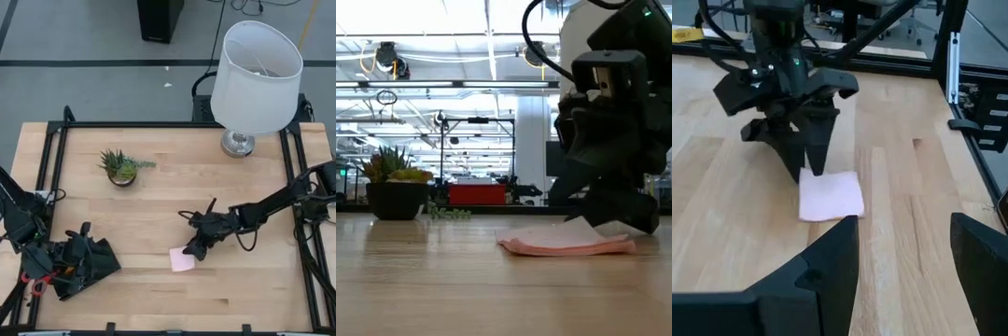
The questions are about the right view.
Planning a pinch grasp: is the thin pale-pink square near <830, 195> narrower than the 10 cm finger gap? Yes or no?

yes

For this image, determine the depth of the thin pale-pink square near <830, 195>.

37.2 cm

